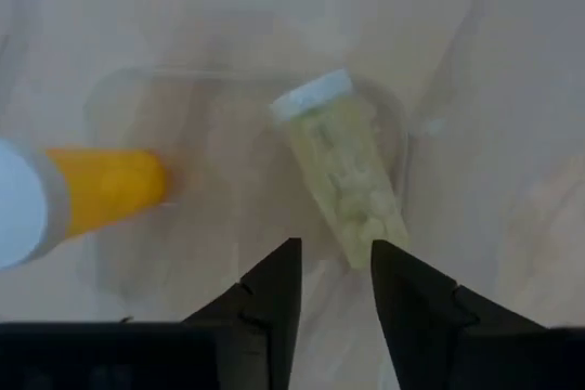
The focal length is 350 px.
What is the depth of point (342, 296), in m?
0.141
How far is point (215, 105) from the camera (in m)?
0.128
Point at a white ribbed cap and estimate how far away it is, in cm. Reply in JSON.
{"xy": [15, 198], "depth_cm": 6.6}
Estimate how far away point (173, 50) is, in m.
0.124
